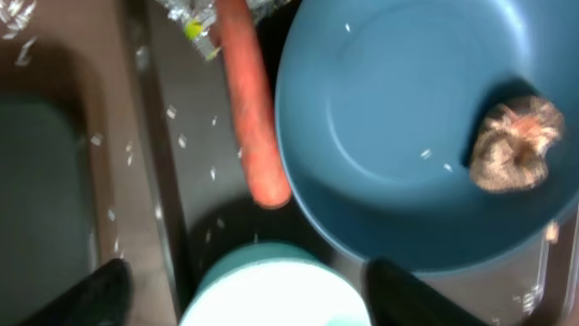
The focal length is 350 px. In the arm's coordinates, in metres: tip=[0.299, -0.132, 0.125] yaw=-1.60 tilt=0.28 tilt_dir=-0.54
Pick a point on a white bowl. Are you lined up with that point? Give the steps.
White bowl: at (273, 308)
Where the gripper would land: (218, 162)
Gap right in the picture: about 0.036 m
Gap up in the picture: about -0.099 m
Picture right, in the arm's axes = (cos(yaw), sin(yaw)) = (cos(-1.60), sin(-1.60)) = (-0.029, -1.000)
Picture up, in the arm's axes = (-sin(yaw), cos(yaw)) = (1.000, -0.029)
Move = gap right * picture right + gap up * picture up = 0.036 * (-0.029, -1.000) + (-0.099) * (1.000, -0.029) = (-0.100, -0.033) m
Target = tip + move = (0.299, -0.132) + (-0.100, -0.033) = (0.199, -0.165) m
Distance to move = sqrt((-0.100)^2 + (-0.033)^2) = 0.105 m
Lined up (within 0.02 m)? 0.105 >= 0.02, so no
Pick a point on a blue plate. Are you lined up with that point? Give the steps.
Blue plate: at (408, 119)
Where the gripper would land: (218, 162)
Gap right in the picture: about 0.124 m
Gap up in the picture: about 0.027 m
Picture right, in the arm's axes = (cos(yaw), sin(yaw)) = (cos(-1.60), sin(-1.60)) = (-0.029, -1.000)
Picture up, in the arm's axes = (-sin(yaw), cos(yaw)) = (1.000, -0.029)
Move = gap right * picture right + gap up * picture up = 0.124 * (-0.029, -1.000) + 0.027 * (1.000, -0.029) = (0.023, -0.125) m
Target = tip + move = (0.299, -0.132) + (0.023, -0.125) = (0.322, -0.257) m
Distance to move = sqrt(0.023^2 + (-0.125)^2) = 0.127 m
Lined up (within 0.02 m)? 0.127 >= 0.02, so no
